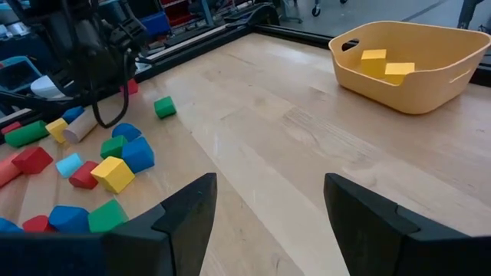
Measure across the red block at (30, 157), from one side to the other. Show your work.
Actual size ≈ 3.8 cm
Edge pixels: (24, 151), (41, 170)
Apparent size = √((41 - 24)² + (170 - 151)²) = 25 px
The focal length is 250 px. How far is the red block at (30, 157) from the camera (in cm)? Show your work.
Distance from the camera = focal length · actual size / apparent size = 250 · 3.8 / 25 = 38.0 cm
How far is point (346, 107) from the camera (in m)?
0.32
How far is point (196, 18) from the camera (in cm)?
347.4
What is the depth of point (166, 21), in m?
3.35
